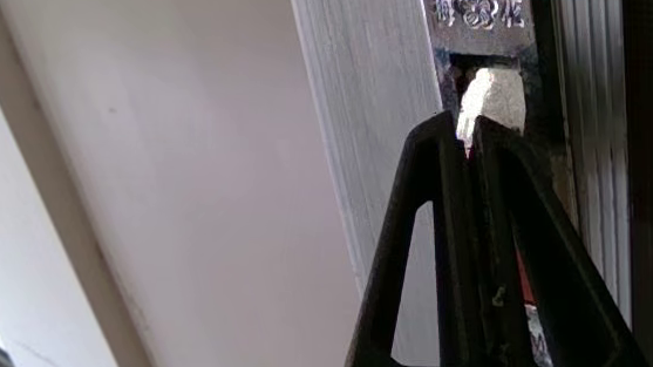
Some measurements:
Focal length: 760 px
What's the distance to point <34, 344> from the camera position? Tell me briefly.
111.2 cm.

What is the depth value of point <189, 209>? Tell me briefly.
Roughly 67.8 cm from the viewpoint.

is point <101, 92> behind point <83, 299> depth-wise
No.

Please tell me whether point <308, 143> or point <9, 133> is farther from the camera. Tell me briefly.
It's point <9, 133>.

In this picture, how far from the camera is point <32, 170>? Tell me briefly.
Roughly 82.1 cm from the viewpoint.

Between point <34, 344> and point <32, 170>, what's the distance? Tell me briefly.
roughly 38.9 cm

How far from point <308, 143> is point <189, 209>? Tell me briefly.
Roughly 20.1 cm in a straight line.

